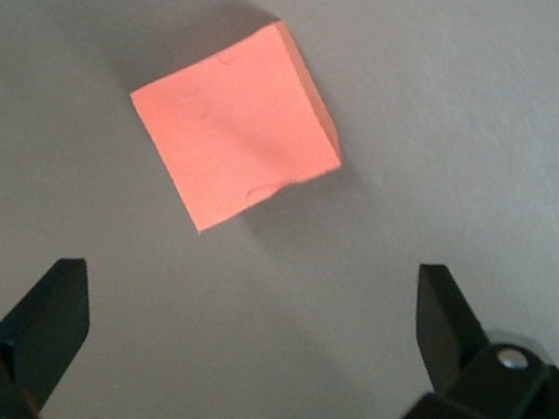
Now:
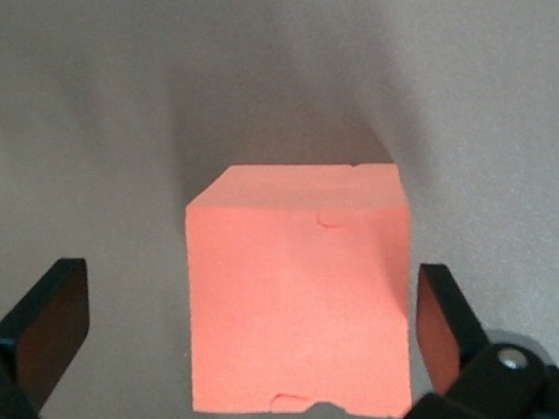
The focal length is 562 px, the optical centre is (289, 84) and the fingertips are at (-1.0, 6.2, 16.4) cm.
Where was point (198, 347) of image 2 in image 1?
[181, 185]
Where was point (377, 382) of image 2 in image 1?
[311, 152]
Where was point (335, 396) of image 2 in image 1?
[288, 175]
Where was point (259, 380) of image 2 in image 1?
[232, 188]
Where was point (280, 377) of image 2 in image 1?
[246, 180]
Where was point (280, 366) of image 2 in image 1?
[244, 173]
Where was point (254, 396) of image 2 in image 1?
[233, 200]
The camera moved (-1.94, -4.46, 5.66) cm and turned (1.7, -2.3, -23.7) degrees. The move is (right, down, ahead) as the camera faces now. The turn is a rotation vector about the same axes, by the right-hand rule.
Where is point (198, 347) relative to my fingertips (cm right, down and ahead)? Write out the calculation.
In image 1: (181, 185)
Lens distortion: small
Without the rotation = (181, 185) rotated by (-1.7, 2.3, 23.7) degrees = (169, 154)
Disparity in y = 154 - 347 = -193 px
Pixels from centre = 154 - 84 = 70 px
Depth = (focal length * move down - pixels from centre * move ahead) / disparity = (562 * (-4.46) - 70 * 5.66) / (-193) = (-2506.52 - 396.2) / (-193) = -2902.72 / (-193) = 15.0 cm
Right of the camera = (x - centre x) * depth / focal length = (198 - 289) * 15.0 / 562 = -2.4 cm
Down from the camera = (y - centre y) * depth / focal length = (347 - 84) * 15.0 / 562 = 7.0 cm
From the fingertips = (right, down, depth) - fingertips = (-2.4, 7.0, 15.0) - (-1.0, 6.2, 16.4) = (-1.4, 0.8, -1.4) cm
Would closing now pinch that exact spot? yes
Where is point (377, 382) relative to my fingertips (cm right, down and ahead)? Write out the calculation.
In image 1: (311, 152)
Lens distortion: small
Without the rotation = (311, 152) rotated by (-1.7, 2.3, 23.7) degrees = (300, 176)
Disparity in y = 176 - 382 = -206 px
Pixels from centre = 176 - 84 = 92 px
Depth = (focal length * move down - pixels from centre * move ahead) / disparity = (562 * (-4.46) - 92 * 5.66) / (-206) = (-2506.52 - 520.72) / (-206) = -3027.24 / (-206) = 14.7 cm
Right of the camera = (x - centre x) * depth / focal length = (377 - 289) * 14.7 / 562 = 2.3 cm
Down from the camera = (y - centre y) * depth / focal length = (382 - 84) * 14.7 / 562 = 7.8 cm
From the fingertips = (right, down, depth) - fingertips = (2.3, 7.8, 14.7) - (-1.0, 6.2, 16.4) = (3.3, 1.6, -1.7) cm
Would closing now pinch that exact spot? maybe
